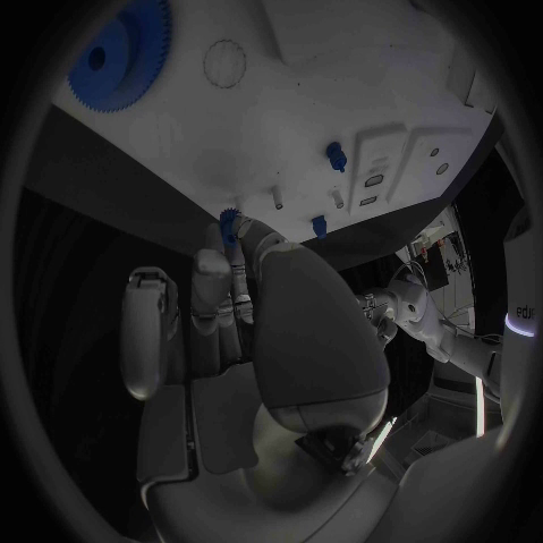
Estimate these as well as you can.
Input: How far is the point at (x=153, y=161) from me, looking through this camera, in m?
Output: 0.086 m, roughly.
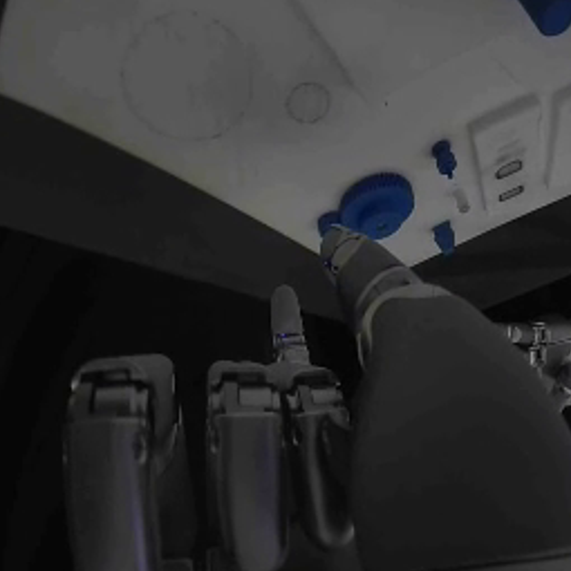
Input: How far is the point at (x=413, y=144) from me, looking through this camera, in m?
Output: 0.187 m, roughly.
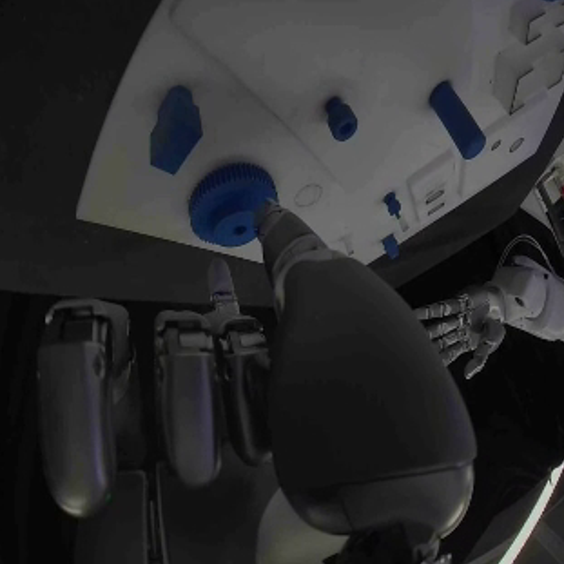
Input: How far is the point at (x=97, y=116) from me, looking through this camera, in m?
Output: 0.087 m, roughly.
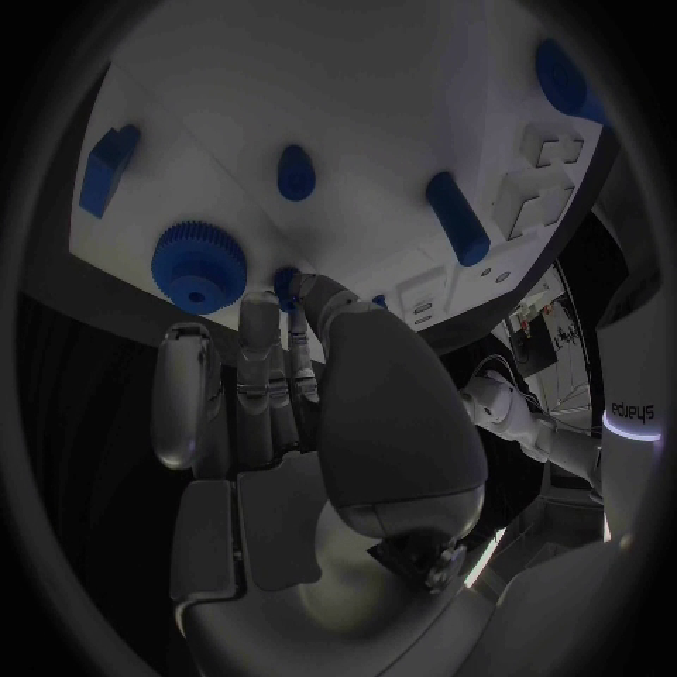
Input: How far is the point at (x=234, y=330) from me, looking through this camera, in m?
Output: 0.189 m, roughly.
